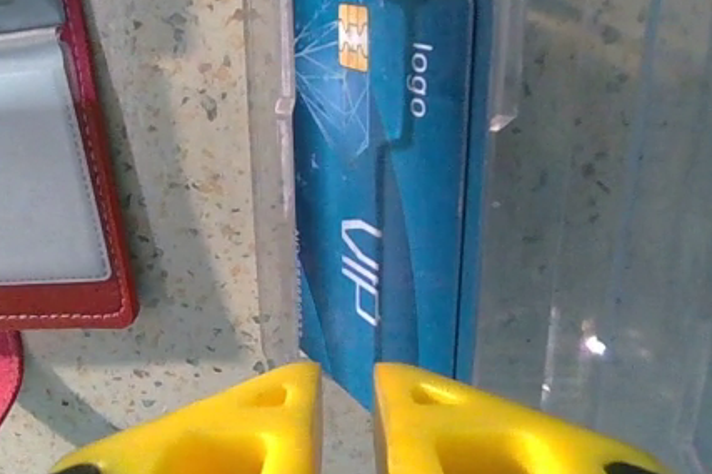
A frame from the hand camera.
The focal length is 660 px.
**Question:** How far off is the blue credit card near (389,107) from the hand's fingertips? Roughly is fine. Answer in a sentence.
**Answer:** From the end effector fingertips to the blue credit card near (389,107) it is 2 in.

